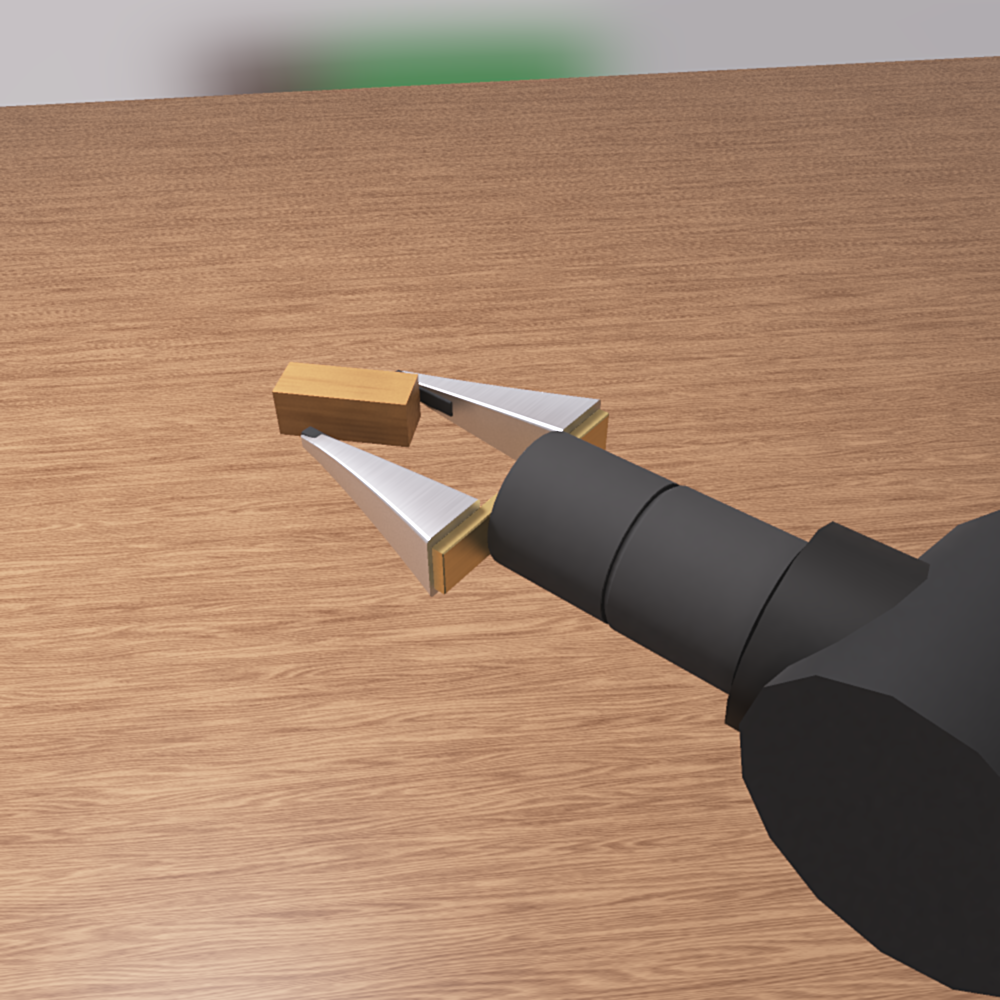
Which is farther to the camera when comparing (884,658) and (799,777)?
(799,777)

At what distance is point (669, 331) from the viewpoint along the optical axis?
2.364 meters

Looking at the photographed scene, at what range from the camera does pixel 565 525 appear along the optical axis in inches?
13.48

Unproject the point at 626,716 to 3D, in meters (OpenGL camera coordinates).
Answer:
(0.191, -0.328, -1.428)

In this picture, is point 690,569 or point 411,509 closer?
point 690,569

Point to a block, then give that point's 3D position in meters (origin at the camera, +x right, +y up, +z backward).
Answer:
[348,403], at (-0.067, 0.043, -0.416)

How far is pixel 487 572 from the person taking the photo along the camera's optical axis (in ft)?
5.535

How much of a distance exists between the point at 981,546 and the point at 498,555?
0.553 feet

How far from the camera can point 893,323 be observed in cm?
236.5

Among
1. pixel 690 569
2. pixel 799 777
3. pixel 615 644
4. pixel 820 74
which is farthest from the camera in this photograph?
pixel 820 74

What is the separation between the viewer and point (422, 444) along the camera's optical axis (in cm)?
200.5

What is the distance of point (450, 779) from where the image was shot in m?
1.349

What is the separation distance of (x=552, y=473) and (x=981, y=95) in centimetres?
431.9

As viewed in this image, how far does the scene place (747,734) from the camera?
30.2 centimetres

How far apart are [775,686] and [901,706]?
42mm

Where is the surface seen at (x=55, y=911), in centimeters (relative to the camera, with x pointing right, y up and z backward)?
(-56.9, -52.7, -120.9)

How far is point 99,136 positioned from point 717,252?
8.314 ft

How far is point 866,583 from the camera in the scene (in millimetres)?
293
